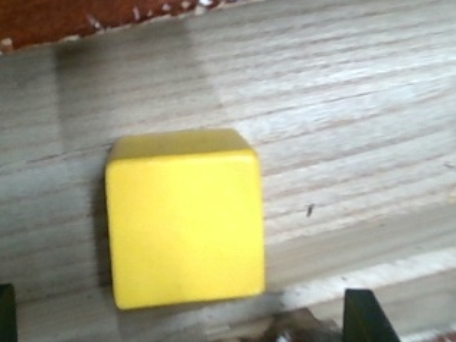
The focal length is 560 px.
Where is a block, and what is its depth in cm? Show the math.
Position in the image: (185, 217)
Endpoints: (106, 224), (263, 211)
Span in the image = sqrt((263 - 106)**2 + (224 - 211)**2) = 158 px
Actual span ~ 5.1 cm
Depth = focal length * actual span / span in the image = 560 * 5.1 / 158 = 18.1 cm
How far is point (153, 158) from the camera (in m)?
0.18
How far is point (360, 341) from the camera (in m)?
0.13
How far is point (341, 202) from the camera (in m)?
0.24
